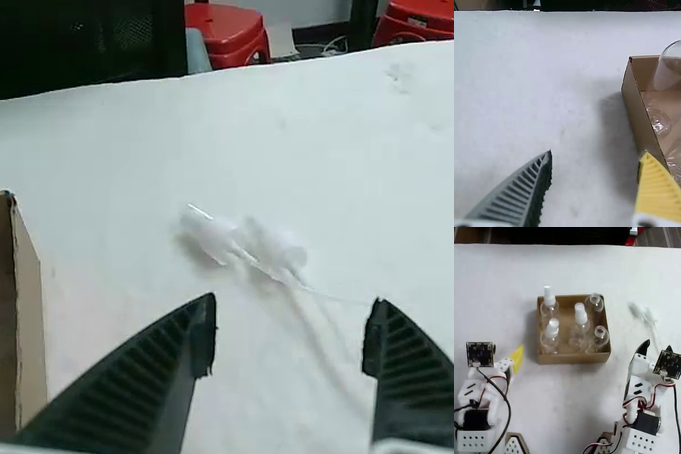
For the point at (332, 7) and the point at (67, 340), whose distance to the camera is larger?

point at (332, 7)

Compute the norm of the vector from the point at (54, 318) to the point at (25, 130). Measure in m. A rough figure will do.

0.20

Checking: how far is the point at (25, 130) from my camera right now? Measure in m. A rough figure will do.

0.40

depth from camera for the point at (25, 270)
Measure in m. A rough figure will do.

0.24

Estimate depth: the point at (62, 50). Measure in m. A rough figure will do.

0.57

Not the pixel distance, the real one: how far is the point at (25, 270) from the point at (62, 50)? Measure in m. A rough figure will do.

0.40

